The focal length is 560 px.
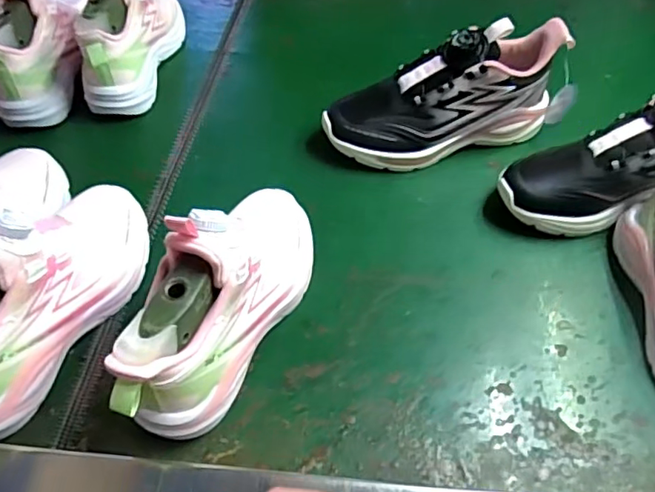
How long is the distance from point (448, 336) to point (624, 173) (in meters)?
0.209

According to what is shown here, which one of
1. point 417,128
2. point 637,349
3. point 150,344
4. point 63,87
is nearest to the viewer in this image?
point 150,344

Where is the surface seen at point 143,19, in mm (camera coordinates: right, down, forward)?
(-197, -242, 603)

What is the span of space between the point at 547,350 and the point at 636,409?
7.3 cm

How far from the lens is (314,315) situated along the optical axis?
0.472 meters

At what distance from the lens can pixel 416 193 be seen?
0.563 metres

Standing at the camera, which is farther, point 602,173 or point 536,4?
point 536,4

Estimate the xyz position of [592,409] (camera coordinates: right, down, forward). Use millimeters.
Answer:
(199, 123, 424)

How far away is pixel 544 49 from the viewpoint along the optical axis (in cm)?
54.2

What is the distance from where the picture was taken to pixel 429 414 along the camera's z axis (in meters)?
0.421

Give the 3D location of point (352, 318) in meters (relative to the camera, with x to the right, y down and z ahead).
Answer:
(0.021, 0.061, 0.473)

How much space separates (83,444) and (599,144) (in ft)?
1.581

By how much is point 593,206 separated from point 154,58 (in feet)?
1.626

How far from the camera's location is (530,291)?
491 millimetres

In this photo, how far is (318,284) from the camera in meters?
0.493

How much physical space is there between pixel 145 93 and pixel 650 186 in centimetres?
51.2

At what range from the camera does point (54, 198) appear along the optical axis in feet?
1.665

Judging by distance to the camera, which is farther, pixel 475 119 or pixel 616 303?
pixel 475 119

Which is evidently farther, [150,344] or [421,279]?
[421,279]

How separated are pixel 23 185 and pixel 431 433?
1.307 feet

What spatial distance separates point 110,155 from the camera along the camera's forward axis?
2.204 feet

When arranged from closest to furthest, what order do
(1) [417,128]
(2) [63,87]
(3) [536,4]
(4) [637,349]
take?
(4) [637,349] → (1) [417,128] → (2) [63,87] → (3) [536,4]

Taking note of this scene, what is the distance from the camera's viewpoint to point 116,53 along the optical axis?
56.8 cm
